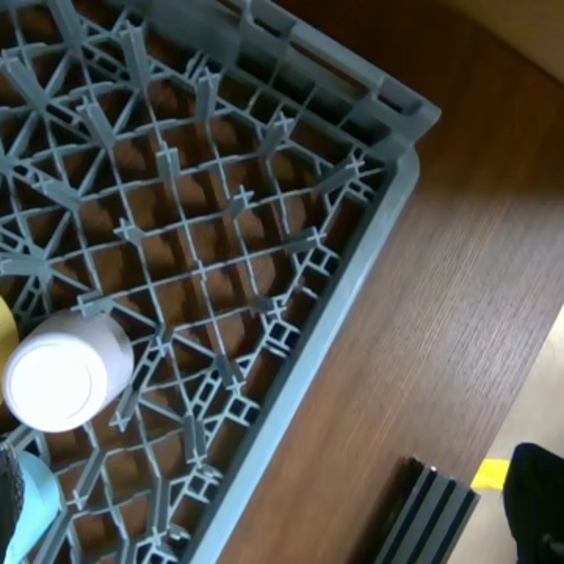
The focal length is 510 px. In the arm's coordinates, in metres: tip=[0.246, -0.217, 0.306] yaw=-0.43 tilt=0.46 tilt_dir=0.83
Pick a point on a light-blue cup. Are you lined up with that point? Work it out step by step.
Light-blue cup: pixel (39, 508)
Where the gripper would land: (202, 328)
Error right in the image ~ -0.108 m
Error up in the image ~ -0.114 m
Image right, in the arm's axes = (cos(yaw), sin(yaw)) = (cos(-0.43), sin(-0.43)) = (0.909, -0.417)
Image up, in the arm's axes = (-sin(yaw), cos(yaw)) = (0.417, 0.909)
Move = error right * image right + error up * image up = -0.108 * (0.909, -0.417) + (-0.114) * (0.417, 0.909) = (-0.146, -0.059) m
New position = tip + move = (0.246, -0.217) + (-0.146, -0.059) = (0.100, -0.276) m
Length of the move = sqrt((-0.146)**2 + (-0.059)**2) = 0.157 m
Lined up (within 0.02 m)? 0.157 >= 0.02, so no
